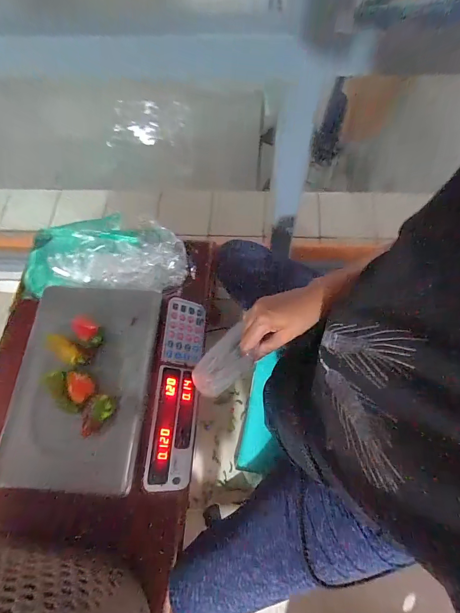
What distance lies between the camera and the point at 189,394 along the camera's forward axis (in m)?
0.57

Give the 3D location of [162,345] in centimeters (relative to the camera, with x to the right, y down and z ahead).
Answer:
(-12.4, 7.5, 56.9)

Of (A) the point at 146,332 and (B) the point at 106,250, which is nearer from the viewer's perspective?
(A) the point at 146,332

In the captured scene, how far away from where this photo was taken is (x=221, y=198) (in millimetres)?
1525

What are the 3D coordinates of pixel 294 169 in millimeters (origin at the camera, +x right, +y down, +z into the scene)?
(194, -401, 913)

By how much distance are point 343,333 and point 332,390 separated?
0.06m

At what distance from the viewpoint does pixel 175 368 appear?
565 millimetres

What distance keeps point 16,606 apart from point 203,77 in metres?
0.75

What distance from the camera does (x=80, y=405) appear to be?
48.8 cm

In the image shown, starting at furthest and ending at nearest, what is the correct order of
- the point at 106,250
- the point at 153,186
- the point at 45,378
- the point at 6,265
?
the point at 153,186
the point at 6,265
the point at 106,250
the point at 45,378

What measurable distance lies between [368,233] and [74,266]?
36.70 inches

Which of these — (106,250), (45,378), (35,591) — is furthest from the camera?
(106,250)

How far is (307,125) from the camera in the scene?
0.71 meters

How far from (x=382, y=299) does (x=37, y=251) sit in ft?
2.41

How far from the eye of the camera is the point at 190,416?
55.7 centimetres

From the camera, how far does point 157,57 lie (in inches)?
18.23

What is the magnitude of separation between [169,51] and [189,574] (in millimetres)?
764

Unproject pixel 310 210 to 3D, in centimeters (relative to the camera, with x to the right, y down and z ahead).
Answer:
(27.6, -32.2, 104.2)

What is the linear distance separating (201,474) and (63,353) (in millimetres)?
616

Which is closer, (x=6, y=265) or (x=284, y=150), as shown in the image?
(x=284, y=150)

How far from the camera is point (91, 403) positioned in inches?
19.20

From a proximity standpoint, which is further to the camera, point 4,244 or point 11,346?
point 4,244

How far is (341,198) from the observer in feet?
3.32
